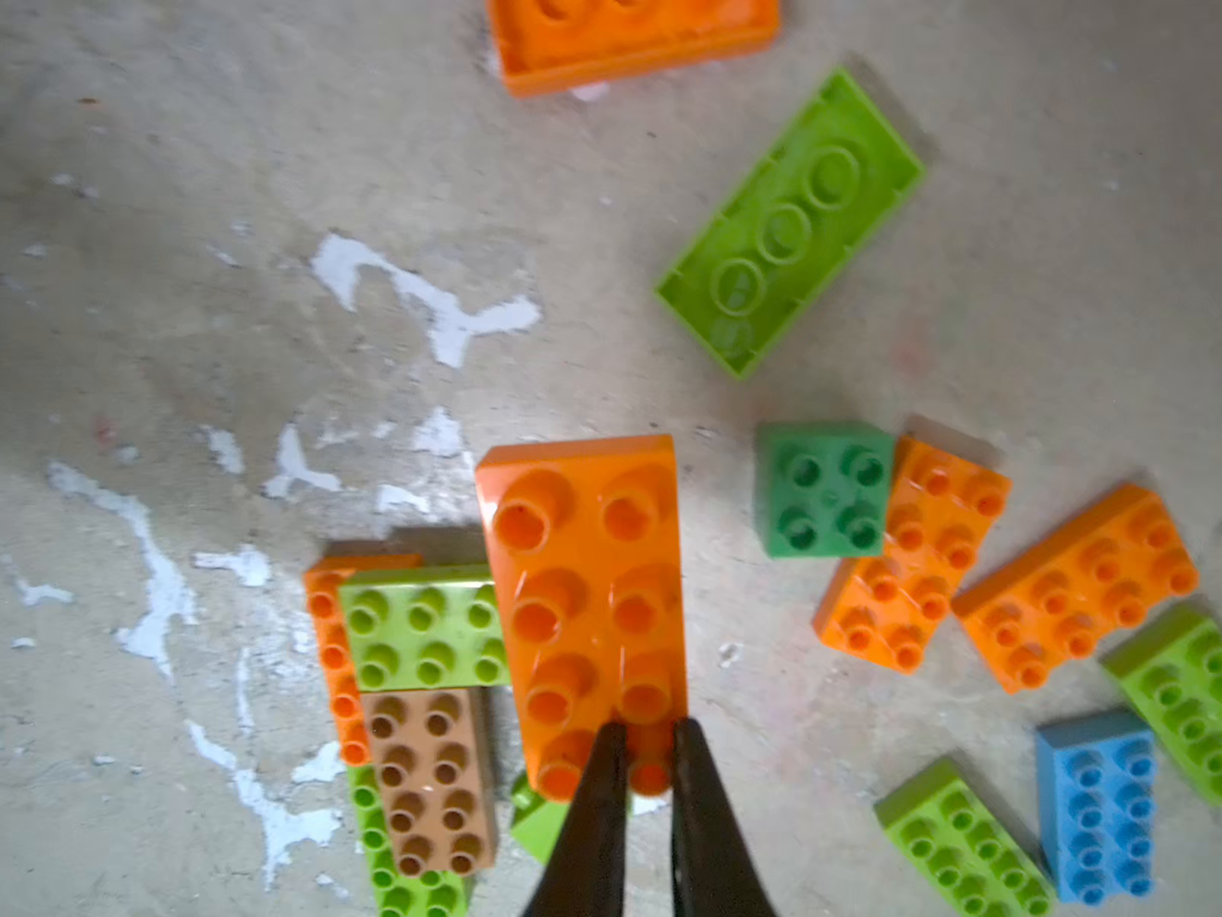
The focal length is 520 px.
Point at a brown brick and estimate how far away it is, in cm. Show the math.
Pixel: (428, 777)
Opposite edges: (379, 790), (490, 777)
Apparent size = √((490 - 379)² + (790 - 777)²) = 112 px
Actual size ≈ 3.2 cm
Depth = focal length × actual size / apparent size = 520 × 3.2 / 112 = 14.9 cm
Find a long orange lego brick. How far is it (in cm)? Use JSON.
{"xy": [589, 572], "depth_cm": 8.5}
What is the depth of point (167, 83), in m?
0.129
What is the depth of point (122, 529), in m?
0.158
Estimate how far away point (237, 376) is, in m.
0.147
